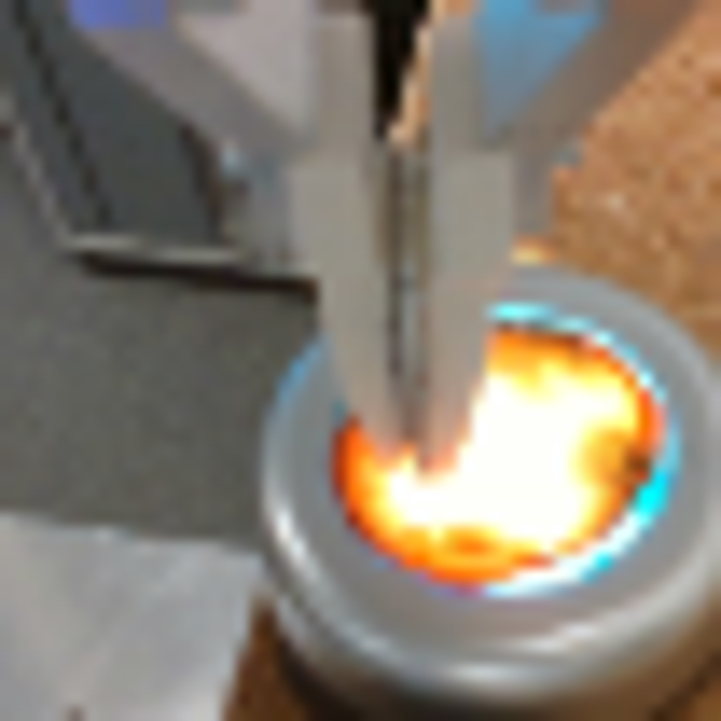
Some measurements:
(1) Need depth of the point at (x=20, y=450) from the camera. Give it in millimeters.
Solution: about 1828 millimeters
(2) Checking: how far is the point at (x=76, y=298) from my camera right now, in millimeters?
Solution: about 1956 millimeters
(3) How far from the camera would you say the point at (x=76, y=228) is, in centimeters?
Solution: about 193.3 centimeters
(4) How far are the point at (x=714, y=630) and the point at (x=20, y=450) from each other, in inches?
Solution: about 67.3 inches
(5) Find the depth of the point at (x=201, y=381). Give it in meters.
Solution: about 1.849 meters
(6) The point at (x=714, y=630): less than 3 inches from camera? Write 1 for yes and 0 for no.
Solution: 0
